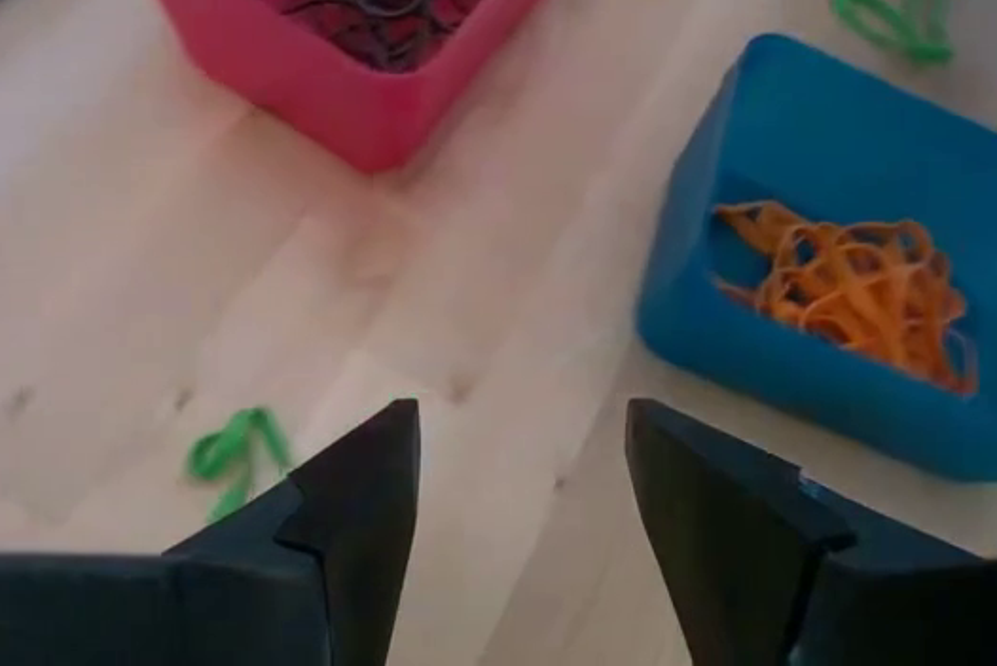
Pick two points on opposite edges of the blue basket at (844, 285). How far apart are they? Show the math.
True size ≈ 13.5 cm
Edges: (829, 425), (959, 115)
Apparent size = √((959 - 829)² + (425 - 115)²) = 336 px
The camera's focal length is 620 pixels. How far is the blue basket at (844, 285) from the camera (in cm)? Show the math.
Distance from the camera = focal length · true size / apparent size = 620 · 13.5 / 336 = 24.9 cm
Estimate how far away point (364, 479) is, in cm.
7.4
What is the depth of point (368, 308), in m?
0.239
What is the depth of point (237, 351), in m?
0.224
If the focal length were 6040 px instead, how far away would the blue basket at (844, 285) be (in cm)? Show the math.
Distance from the camera = focal length · true size / apparent size = 6040 · 13.5 / 336 = 242.7 cm
